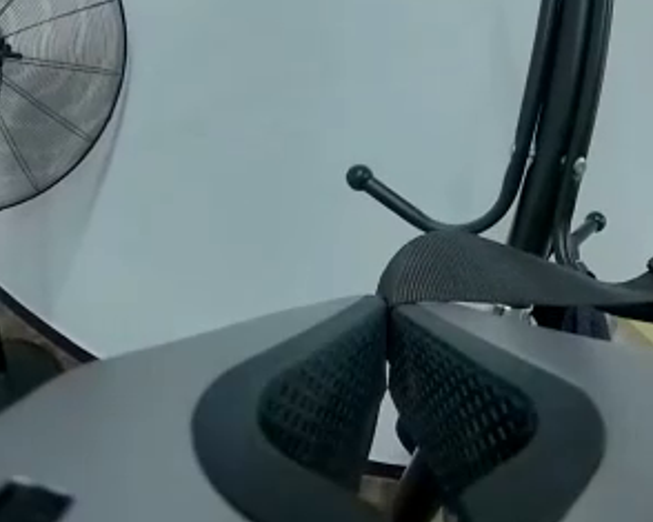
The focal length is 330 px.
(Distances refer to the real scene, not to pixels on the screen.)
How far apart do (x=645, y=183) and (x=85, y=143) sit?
1.583 meters

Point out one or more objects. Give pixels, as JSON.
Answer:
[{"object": "strap", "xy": [478, 276]}]

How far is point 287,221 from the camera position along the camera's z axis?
85.6 centimetres

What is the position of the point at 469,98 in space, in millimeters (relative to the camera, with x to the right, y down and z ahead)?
(334, -366, 672)

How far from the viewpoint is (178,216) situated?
35.88 inches

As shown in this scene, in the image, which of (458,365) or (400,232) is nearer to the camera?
(458,365)

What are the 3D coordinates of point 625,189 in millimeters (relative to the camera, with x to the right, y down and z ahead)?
(809, -132, 698)

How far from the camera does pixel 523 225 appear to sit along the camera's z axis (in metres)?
0.210

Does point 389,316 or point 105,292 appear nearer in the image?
point 389,316

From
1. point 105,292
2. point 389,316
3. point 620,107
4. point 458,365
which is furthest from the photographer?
point 105,292

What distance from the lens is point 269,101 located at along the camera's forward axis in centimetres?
75.4

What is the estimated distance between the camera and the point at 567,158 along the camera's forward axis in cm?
17.6

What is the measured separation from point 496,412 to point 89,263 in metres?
1.261

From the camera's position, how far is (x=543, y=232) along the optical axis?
20.3 centimetres

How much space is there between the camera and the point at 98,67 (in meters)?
0.739

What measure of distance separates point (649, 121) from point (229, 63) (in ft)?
3.835

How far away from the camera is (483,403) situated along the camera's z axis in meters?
0.077

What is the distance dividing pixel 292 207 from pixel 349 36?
0.445m
